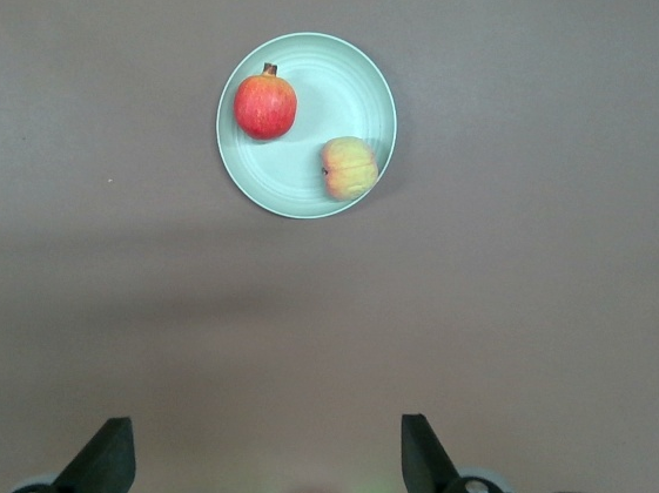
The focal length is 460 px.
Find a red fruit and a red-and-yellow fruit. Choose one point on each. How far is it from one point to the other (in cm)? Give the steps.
Red fruit: pixel (264, 106), depth ≈ 49.3 cm
Red-and-yellow fruit: pixel (348, 159), depth ≈ 53.3 cm
Offset in the image plane ≈ 10.7 cm
Depth offset = 53.3 − 49.3 = 4.0 cm
Distance = √(offset in the image plane² + depth offset²) = √(10.7² + 4.0²) = 11.4 cm
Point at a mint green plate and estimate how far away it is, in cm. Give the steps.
Position in the image: (345, 100)
Edges: (306, 33), (306, 217)
Size in pixels = 217 − 33 = 184 px
True size ≈ 22.3 cm
Depth = focal length × true size / size in pixels = 460 × 22.3 / 184 = 55.8 cm
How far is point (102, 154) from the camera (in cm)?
59.9
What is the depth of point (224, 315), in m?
0.64
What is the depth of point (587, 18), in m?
0.54
